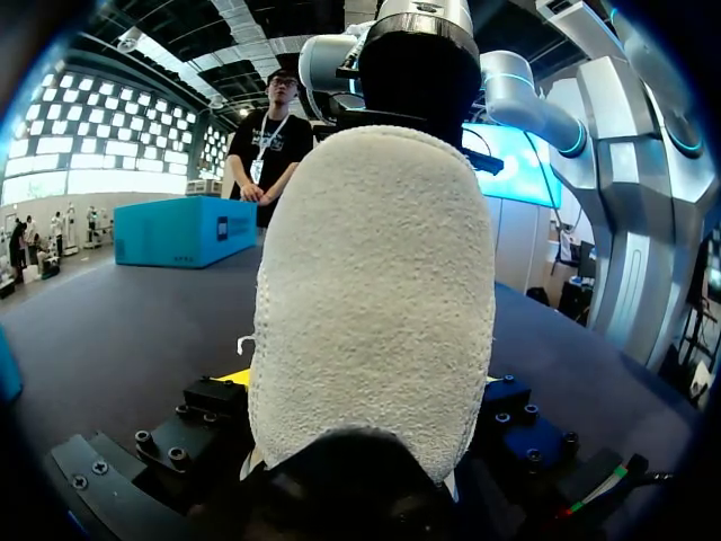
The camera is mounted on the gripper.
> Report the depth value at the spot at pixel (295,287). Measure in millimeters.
54 mm
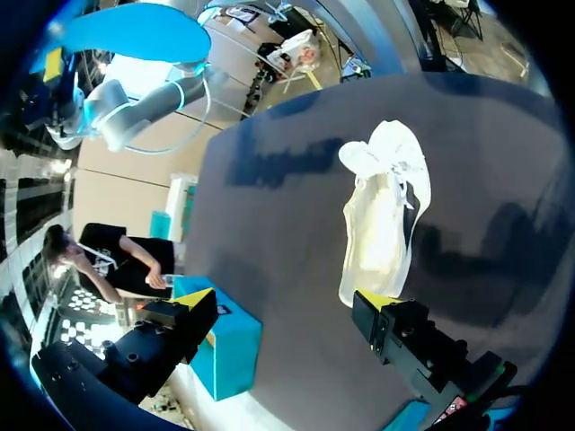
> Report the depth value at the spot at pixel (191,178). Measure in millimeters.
1510 mm
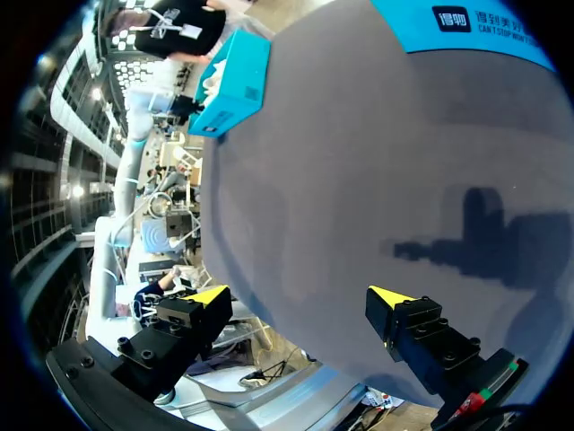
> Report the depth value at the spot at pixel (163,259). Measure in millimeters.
4225 mm
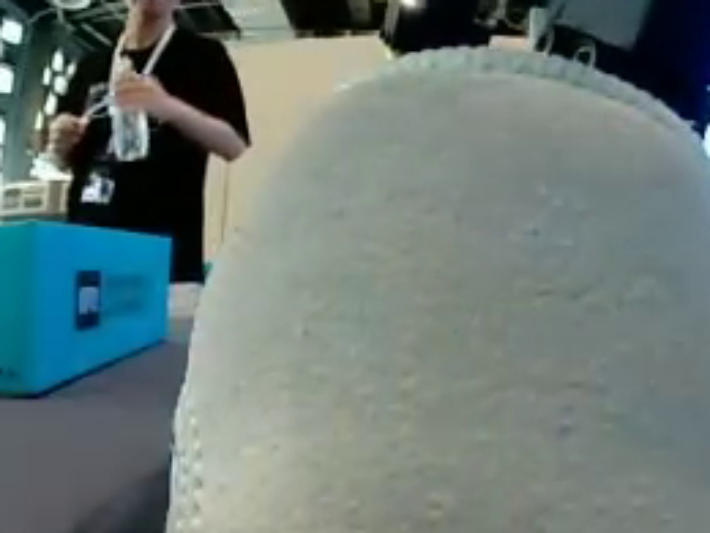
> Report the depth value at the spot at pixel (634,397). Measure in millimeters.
48 mm
